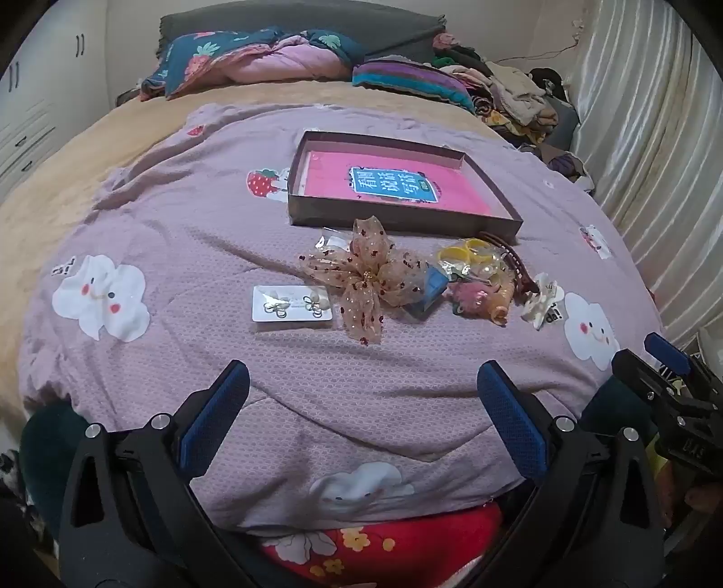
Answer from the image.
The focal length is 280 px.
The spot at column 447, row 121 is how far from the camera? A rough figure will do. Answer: about 792 millimetres
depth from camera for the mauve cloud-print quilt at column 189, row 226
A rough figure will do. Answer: about 266 millimetres
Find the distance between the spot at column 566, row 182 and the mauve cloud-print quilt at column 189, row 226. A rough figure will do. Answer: about 890 millimetres
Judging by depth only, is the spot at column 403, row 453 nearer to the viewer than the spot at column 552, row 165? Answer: yes
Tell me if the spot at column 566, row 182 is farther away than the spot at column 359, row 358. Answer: yes
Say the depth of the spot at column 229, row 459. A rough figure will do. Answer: about 150 millimetres
